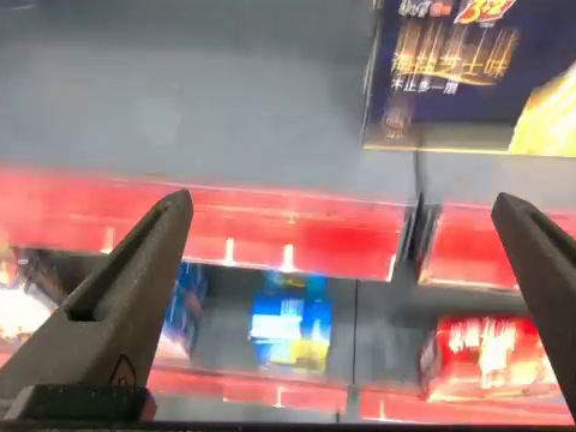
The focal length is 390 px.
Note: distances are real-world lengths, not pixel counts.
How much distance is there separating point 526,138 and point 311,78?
150 mm

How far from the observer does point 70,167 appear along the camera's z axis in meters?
0.245

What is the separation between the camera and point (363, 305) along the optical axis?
23.42 inches

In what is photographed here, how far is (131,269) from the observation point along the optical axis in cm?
9.1

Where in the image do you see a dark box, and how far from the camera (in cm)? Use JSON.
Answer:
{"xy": [499, 72], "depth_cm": 19.2}

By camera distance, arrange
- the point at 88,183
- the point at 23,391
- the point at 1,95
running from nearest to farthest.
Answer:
the point at 23,391 → the point at 88,183 → the point at 1,95

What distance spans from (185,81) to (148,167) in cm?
8.4

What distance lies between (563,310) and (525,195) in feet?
0.500

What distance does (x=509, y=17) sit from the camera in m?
0.171

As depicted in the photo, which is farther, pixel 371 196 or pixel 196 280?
pixel 196 280

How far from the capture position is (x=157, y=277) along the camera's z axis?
0.321 ft

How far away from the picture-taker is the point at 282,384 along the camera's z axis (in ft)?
1.785

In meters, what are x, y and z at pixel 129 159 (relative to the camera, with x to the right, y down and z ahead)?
(-0.097, -0.035, 0.246)

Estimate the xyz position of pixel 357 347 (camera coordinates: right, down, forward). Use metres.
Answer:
(0.101, 0.191, 0.562)

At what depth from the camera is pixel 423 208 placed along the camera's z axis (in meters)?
0.217

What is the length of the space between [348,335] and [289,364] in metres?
0.103

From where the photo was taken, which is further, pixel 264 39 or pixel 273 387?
pixel 273 387

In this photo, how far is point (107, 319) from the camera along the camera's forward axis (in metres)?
0.079
